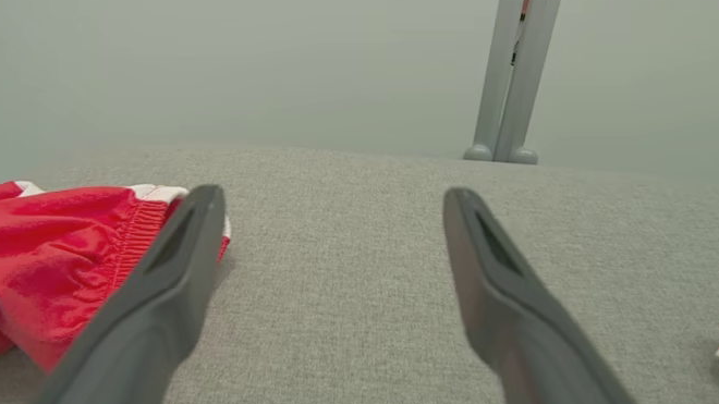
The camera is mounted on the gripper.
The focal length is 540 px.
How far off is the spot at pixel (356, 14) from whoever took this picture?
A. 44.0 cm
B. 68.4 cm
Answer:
B
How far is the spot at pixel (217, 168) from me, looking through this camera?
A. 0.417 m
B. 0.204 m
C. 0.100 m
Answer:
A
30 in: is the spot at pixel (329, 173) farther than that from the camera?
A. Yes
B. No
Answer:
B
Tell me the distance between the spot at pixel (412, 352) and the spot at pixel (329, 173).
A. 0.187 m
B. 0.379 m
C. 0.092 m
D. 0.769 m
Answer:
A
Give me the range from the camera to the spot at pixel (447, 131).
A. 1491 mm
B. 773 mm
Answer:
B
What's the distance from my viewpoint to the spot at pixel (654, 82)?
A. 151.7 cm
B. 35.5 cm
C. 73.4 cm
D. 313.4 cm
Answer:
C
